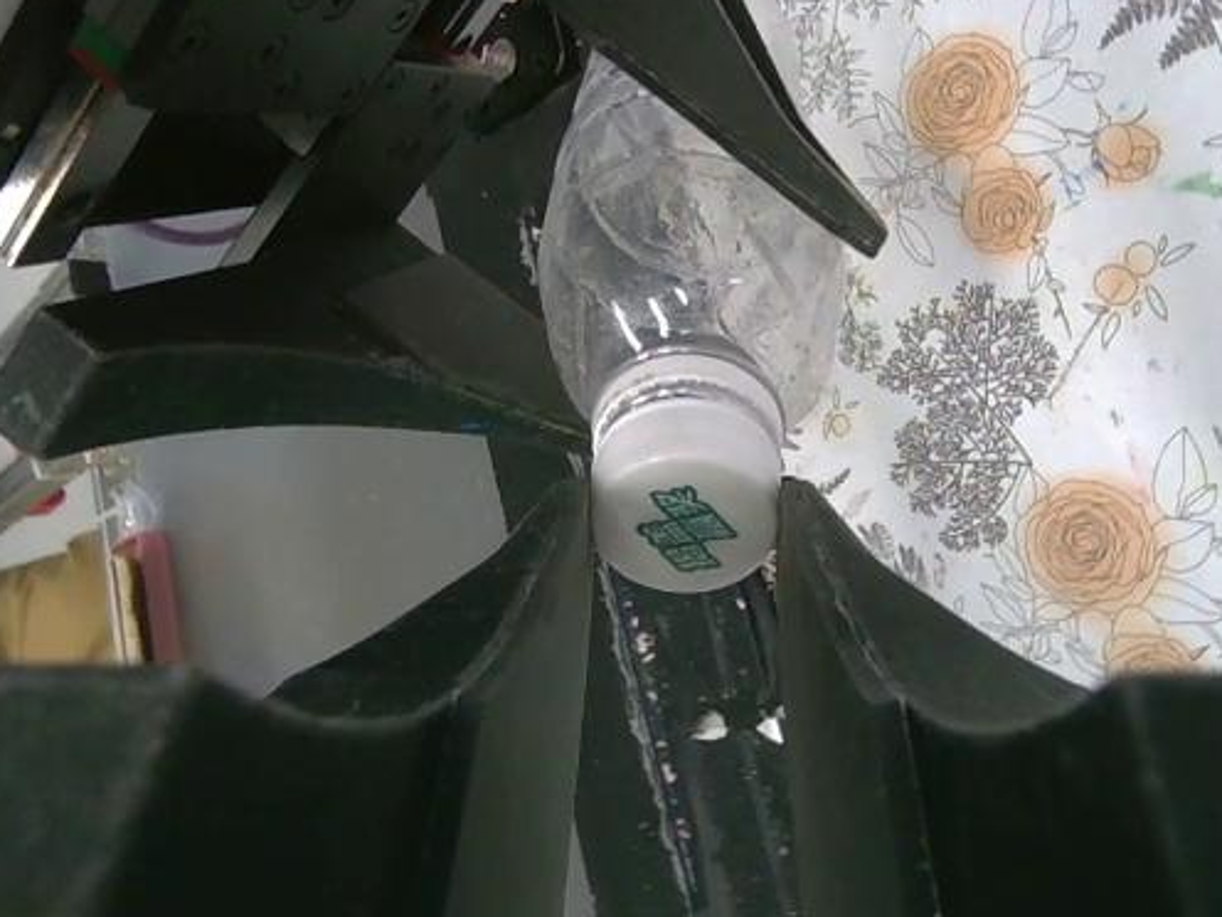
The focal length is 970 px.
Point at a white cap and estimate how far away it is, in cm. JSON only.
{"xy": [688, 427], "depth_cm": 14.2}
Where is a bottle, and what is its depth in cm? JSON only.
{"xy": [688, 284], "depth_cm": 16.7}
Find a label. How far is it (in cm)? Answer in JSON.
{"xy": [688, 526], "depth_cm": 14.4}
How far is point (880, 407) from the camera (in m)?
0.33
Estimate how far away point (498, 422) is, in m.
0.18
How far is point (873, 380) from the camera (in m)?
0.33
